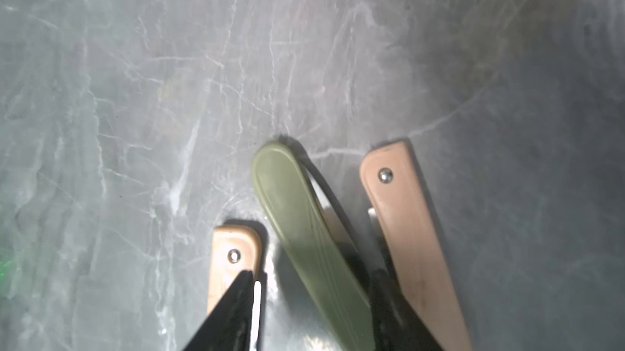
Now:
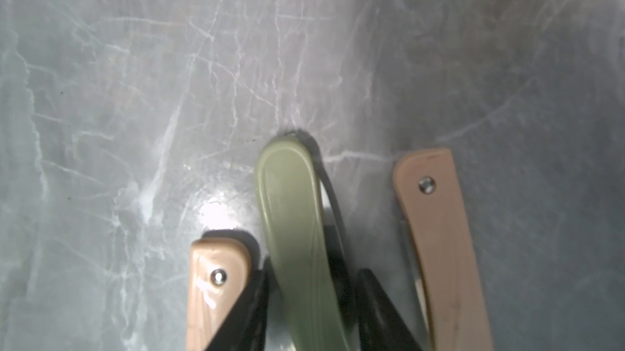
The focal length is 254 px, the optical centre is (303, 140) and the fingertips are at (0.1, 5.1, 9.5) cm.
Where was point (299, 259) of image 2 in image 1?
[294, 238]
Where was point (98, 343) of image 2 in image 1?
[139, 314]
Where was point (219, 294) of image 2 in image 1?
[234, 270]
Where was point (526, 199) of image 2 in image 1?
[503, 184]
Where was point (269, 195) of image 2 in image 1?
[265, 189]
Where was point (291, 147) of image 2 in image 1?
[277, 149]
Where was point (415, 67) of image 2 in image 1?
[387, 72]
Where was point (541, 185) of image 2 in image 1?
[517, 169]
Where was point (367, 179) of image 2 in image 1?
[350, 171]
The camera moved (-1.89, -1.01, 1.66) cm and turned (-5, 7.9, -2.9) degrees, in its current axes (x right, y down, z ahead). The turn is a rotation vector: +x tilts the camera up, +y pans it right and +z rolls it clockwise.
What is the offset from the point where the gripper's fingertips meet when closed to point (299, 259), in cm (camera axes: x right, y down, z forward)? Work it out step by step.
Same point in image 1: (294, 238)
Lens distortion: small
Corrected for the turn = (294, 238) rotated by (5, -7.9, 2.9) degrees = (255, 213)
Shift in y = 213 − 259 = -46 px
Pixels from centre = 213 − 140 = 73 px
Depth = (focal length × move down − pixels from centre × move ahead) ÷ shift = (254 × (-1.01) − 73 × 1.66) ÷ (-46) = (-256.54 − 121.18) ÷ (-46) = -377.72 ÷ (-46) = 8.2 cm
Right of the camera ≈ -0.1 cm
Down from the camera ≈ 3.6 cm
From the fingertips = (right, down, depth) − fingertips = (-0.1, 3.6, 8.2) − (0.1, 5.1, 9.5) = (-0.2, -1.5, -1.3) cm
Would closing now pinch that exact spot? no
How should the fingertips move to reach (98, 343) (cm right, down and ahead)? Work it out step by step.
Same point in image 1: (139, 314)
Lens distortion: small
Corrected for the turn = (139, 314) rotated by (5, -7.9, 2.9) degrees = (87, 290)
Shift in y = 290 − 343 = -53 px
Pixels from centre = 290 − 140 = 150 px
Depth = (focal length × move down − pixels from centre × move ahead) ÷ shift = (254 × (-1.01) − 150 × 1.66) ÷ (-53) = (-256.54 − 249) ÷ (-53) = -505.54 ÷ (-53) = 9.5 cm
Right of the camera ≈ -7.8 cm
Down from the camera ≈ 7.1 cm
From the fingertips = (right, down, depth) − fingertips = (-7.8, 7.1, 9.5) − (0.1, 5.1, 9.5) = (-7.9, 2.0, 0.0) cm
Would closing now pinch that exact spot? no
